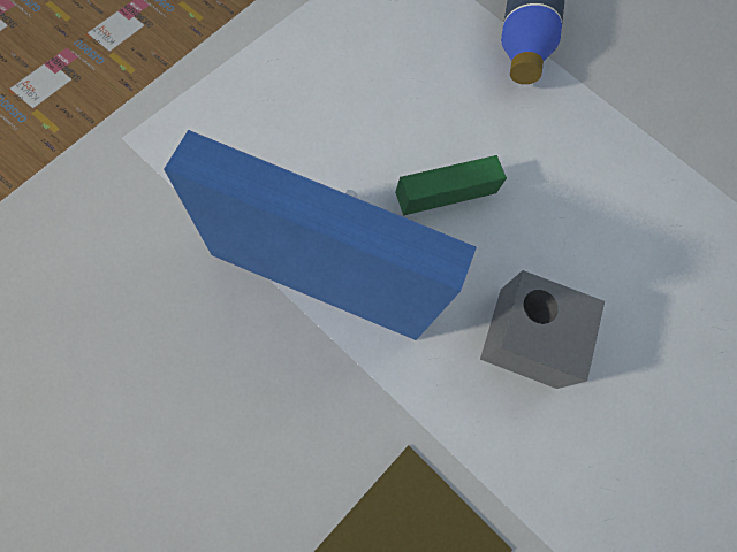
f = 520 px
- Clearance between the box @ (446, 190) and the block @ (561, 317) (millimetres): 89
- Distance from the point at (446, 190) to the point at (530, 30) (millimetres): 184
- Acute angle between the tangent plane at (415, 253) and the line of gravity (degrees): 90
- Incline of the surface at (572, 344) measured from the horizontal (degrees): 0
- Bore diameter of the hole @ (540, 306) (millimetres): 28
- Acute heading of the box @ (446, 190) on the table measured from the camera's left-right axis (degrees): 17
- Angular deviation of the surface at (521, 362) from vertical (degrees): 1
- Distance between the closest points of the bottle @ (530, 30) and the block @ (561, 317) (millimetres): 212
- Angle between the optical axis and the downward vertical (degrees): 19
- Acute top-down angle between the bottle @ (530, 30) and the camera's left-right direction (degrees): 78
